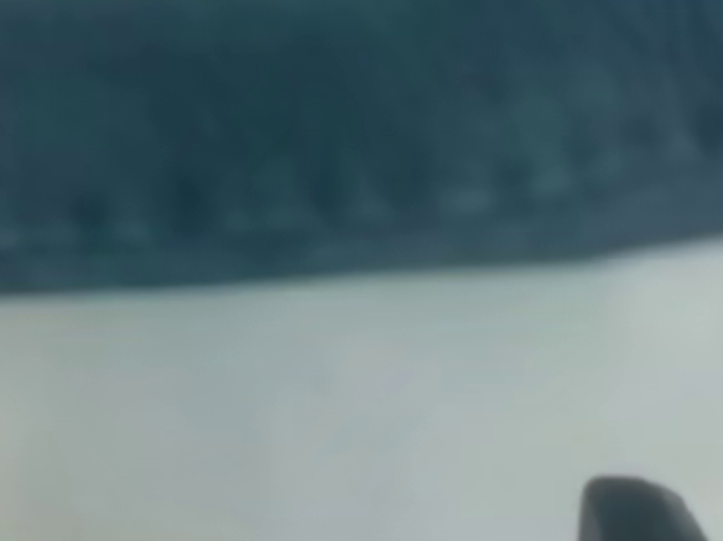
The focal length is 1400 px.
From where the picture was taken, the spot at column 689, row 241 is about 25 cm away.
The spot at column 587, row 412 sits 26 cm from the camera.
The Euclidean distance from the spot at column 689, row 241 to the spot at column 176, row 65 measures 10 cm.
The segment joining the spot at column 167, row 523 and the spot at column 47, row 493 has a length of 3 cm.
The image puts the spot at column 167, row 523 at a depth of 30 cm.
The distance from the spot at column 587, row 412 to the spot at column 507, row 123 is 6 cm.
